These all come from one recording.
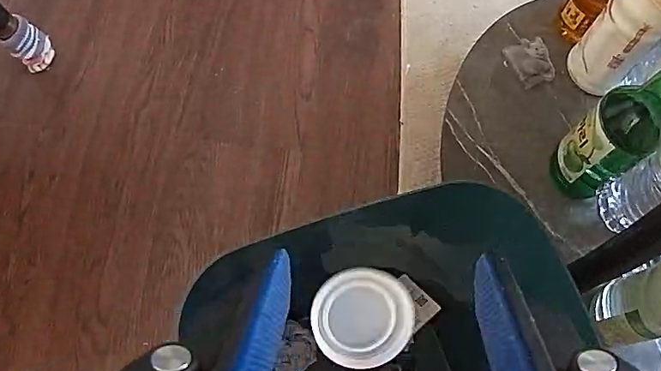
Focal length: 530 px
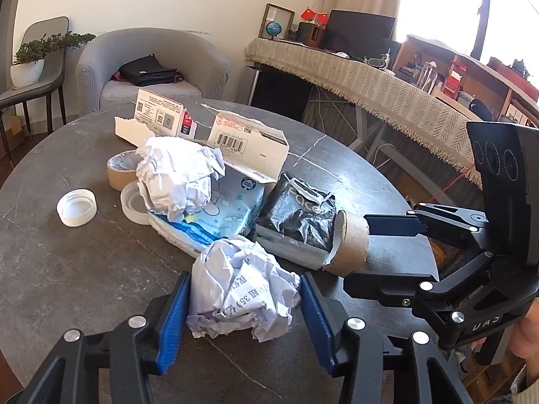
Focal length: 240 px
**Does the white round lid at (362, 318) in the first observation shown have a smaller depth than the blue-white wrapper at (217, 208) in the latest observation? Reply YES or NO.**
YES

